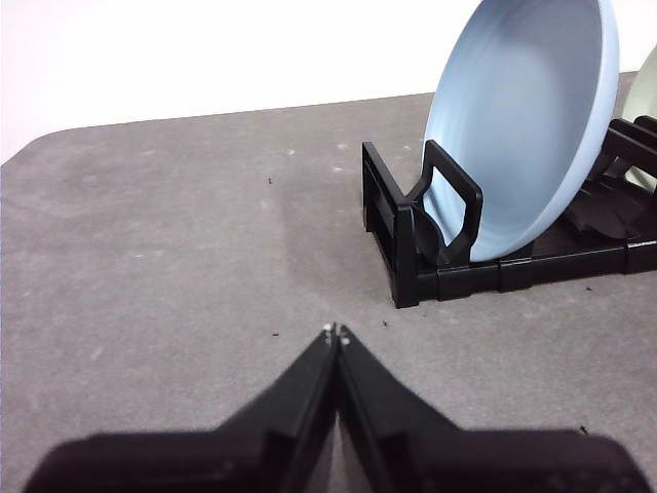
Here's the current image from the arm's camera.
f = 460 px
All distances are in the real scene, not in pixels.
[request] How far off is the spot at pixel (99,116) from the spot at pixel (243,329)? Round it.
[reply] 57 cm
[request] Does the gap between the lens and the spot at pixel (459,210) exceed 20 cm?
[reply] Yes.
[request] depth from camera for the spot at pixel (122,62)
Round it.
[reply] I'd estimate 69 cm.
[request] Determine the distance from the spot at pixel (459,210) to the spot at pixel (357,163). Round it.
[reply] The distance is about 19 cm.
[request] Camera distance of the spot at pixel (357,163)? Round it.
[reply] It's 53 cm away.
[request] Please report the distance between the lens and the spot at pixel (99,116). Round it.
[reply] Roughly 72 cm from the viewpoint.
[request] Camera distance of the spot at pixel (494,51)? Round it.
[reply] I'd estimate 36 cm.
